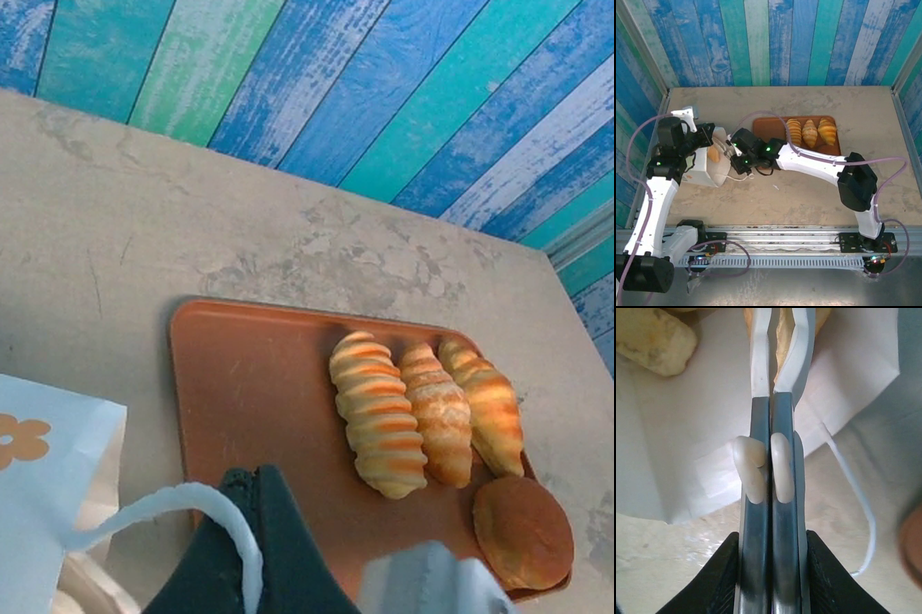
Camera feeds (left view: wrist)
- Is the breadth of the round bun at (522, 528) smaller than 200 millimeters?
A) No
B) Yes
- B
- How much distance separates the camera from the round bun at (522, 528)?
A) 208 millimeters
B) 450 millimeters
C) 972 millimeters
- B
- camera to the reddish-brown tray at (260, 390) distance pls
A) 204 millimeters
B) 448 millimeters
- B
